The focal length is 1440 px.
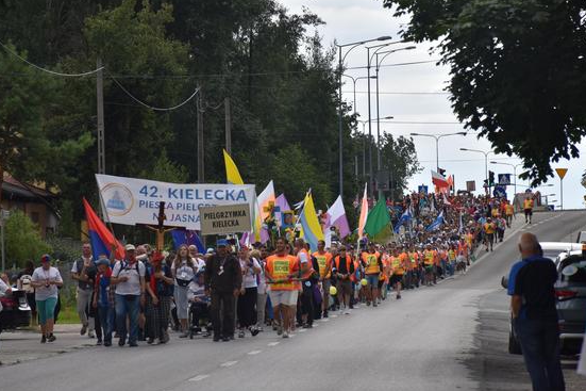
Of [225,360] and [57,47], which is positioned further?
[57,47]

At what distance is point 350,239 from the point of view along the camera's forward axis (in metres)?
67.3

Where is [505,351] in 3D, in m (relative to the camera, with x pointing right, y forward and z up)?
(3.53, 23.95, -2.57)

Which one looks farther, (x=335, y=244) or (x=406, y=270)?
(x=406, y=270)

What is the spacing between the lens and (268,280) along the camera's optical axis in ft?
91.8

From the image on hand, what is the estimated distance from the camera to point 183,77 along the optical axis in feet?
229

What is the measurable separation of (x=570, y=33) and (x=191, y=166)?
193 feet

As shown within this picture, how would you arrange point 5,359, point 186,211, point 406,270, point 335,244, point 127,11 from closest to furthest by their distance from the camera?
point 5,359 < point 186,211 < point 335,244 < point 406,270 < point 127,11

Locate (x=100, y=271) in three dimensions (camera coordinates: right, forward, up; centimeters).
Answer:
(-358, 2680, -140)

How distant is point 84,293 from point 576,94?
40.9ft

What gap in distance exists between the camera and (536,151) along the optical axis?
2204 cm

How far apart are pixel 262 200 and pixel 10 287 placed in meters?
12.7

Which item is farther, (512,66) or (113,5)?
(113,5)

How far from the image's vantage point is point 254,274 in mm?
29181

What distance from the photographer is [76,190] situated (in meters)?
66.3

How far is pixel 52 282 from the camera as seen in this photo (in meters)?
27.4

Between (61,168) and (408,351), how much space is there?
129ft

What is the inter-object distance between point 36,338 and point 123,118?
3620 cm

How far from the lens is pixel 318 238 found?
41.8m

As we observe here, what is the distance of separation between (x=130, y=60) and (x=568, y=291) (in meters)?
50.6

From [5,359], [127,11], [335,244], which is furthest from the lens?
[127,11]

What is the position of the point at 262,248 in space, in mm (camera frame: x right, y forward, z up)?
(-721, 33744, -1244)

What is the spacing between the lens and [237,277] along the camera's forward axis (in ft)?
87.2
